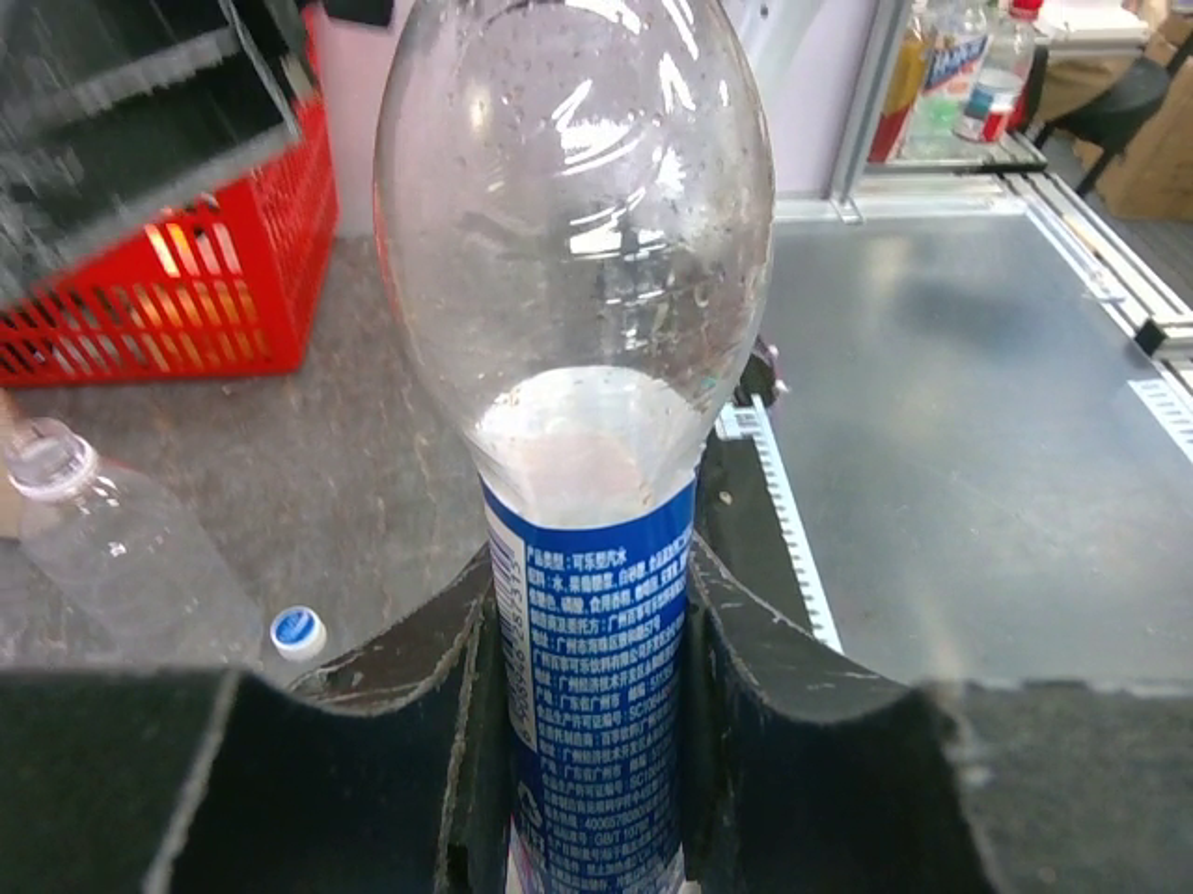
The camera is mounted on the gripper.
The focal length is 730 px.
Prompt: If a divider is placed between the white cap at (295,632) and the unlabelled bottle at (109,535), on which side of it in the image does the white cap at (295,632) end up, right or left?
Response: right

Prompt: After turning the image 90 degrees counterclockwise, is the unlabelled bottle at (109,535) above or below the white cap at (295,632)?
Response: below

